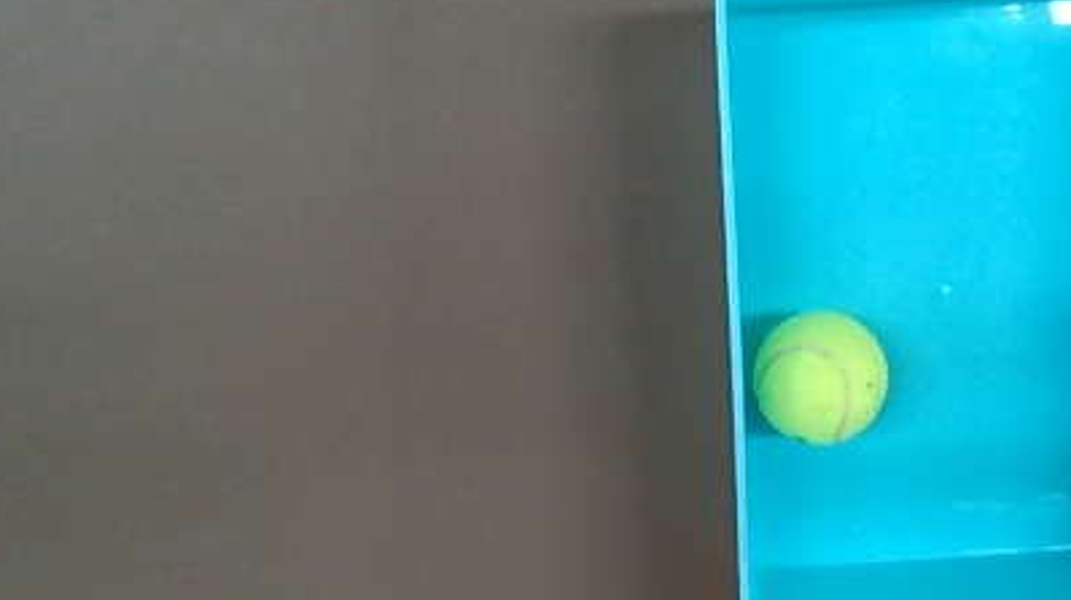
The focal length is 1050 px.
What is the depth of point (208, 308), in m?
0.53
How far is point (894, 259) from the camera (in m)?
0.53
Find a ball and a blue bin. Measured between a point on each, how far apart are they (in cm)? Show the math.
Ball: at (819, 367), depth ≈ 47.7 cm
Blue bin: at (1018, 157), depth ≈ 51.7 cm
Gap across the image ≈ 14.9 cm
Depth gap = 51.7 − 47.7 = 4.0 cm
Straight-line distance = √(gap across the image² + depth gap²) = √(14.9² + 4.0²) = 15.4 cm
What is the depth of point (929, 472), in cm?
55.6
